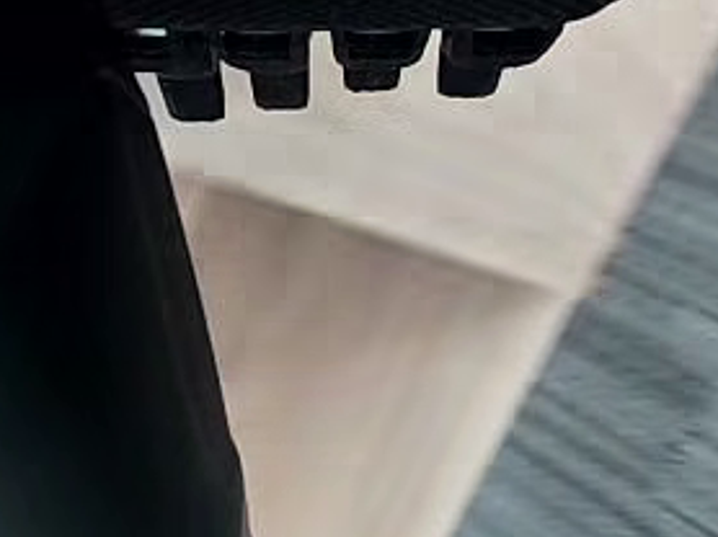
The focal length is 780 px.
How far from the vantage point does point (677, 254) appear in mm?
600

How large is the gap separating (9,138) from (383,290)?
0.600 meters

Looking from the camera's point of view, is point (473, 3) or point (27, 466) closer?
point (27, 466)

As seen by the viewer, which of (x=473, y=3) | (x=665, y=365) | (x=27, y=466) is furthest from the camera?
(x=665, y=365)

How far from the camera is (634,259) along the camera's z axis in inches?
24.23

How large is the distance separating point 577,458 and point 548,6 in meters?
0.591

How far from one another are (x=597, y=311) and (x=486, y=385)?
4.24 inches

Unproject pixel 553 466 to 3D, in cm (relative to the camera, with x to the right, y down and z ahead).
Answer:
(15.5, 15.7, 62.8)

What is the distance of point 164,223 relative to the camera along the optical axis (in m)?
0.066

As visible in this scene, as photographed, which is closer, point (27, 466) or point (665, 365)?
point (27, 466)

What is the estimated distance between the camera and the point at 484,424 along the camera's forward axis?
0.625 metres

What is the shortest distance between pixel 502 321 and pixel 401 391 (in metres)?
0.101

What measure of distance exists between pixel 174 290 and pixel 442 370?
567mm

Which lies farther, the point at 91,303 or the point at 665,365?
the point at 665,365

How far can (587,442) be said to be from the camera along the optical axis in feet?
2.025

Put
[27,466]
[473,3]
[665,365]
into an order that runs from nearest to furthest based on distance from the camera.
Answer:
1. [27,466]
2. [473,3]
3. [665,365]

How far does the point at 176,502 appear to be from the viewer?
64 mm

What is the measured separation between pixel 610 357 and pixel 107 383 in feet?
1.971

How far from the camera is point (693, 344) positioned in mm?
587

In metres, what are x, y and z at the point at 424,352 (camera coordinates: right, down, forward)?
(0.052, 0.067, 0.630)

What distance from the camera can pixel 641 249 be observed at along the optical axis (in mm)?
613

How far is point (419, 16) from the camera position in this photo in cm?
7.8

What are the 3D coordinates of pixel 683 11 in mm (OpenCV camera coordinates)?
(224, -179, 547)
